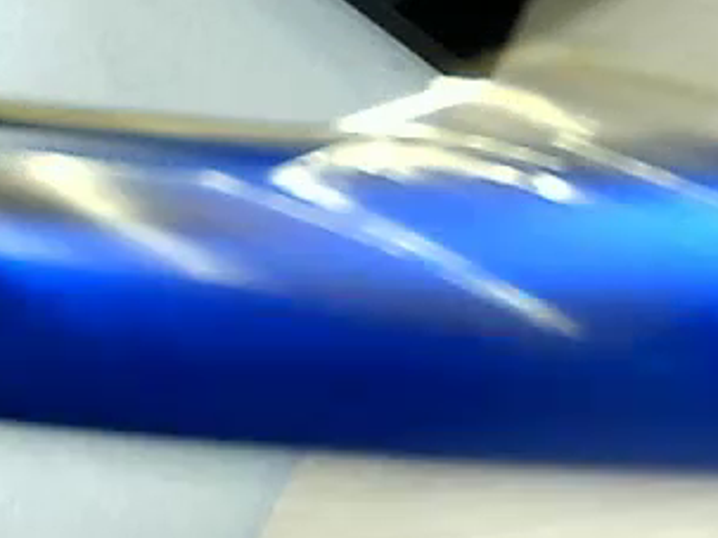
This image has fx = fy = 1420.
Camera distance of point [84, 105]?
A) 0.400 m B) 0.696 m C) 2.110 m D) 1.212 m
A)
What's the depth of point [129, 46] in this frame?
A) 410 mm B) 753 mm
A)
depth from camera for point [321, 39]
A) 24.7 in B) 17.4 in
B)
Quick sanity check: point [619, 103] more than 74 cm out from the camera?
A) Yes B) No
B)
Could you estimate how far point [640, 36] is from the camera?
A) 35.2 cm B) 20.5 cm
A)
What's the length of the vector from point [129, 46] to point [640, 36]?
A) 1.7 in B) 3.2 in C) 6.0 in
C)
